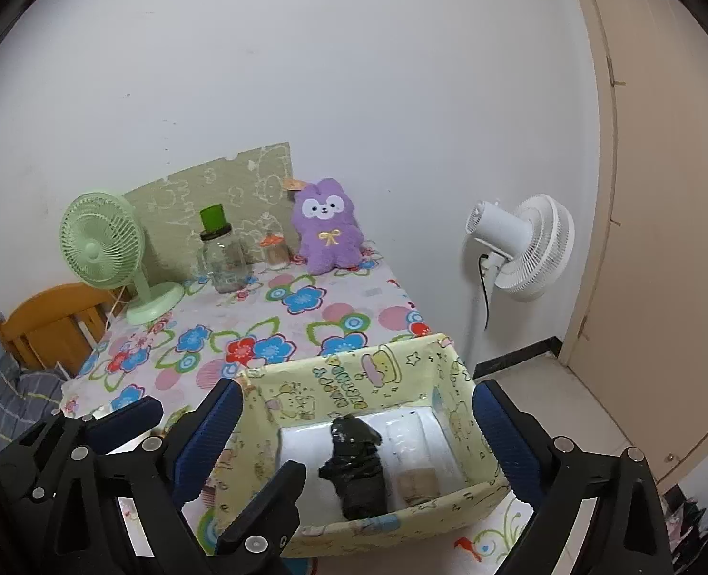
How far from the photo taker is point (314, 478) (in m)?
0.229

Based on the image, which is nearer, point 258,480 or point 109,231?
point 258,480

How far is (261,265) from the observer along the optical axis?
70.6 centimetres

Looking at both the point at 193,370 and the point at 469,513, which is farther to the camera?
the point at 193,370

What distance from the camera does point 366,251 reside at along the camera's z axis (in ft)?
2.230

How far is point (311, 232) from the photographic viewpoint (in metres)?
0.601

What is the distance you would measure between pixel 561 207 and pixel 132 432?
809mm

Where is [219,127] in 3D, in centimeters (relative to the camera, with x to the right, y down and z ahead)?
(-31.3, -37.5, 55.7)

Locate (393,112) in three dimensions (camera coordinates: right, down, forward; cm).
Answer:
(9.5, -42.5, 61.7)

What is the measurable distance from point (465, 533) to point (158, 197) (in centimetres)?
84.5

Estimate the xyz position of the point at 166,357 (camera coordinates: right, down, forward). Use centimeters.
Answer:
(-33.0, 11.9, 42.9)

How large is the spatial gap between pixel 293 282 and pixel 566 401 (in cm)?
119.8

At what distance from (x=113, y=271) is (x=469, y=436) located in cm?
64.8

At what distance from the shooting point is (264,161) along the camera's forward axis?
622 mm

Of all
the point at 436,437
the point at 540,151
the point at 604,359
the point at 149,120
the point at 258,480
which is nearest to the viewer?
the point at 258,480

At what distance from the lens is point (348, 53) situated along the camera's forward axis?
52.7 cm

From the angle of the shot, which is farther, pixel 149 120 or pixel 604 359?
pixel 604 359

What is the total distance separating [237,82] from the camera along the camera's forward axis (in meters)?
0.513

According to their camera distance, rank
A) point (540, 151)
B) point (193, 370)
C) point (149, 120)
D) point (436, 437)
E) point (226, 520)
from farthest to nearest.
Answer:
point (540, 151) > point (149, 120) > point (193, 370) > point (436, 437) > point (226, 520)

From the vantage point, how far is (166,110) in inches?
19.60

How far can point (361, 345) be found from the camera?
15.90 inches

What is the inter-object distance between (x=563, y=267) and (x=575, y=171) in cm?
53.4

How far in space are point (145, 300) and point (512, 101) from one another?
1.110 metres
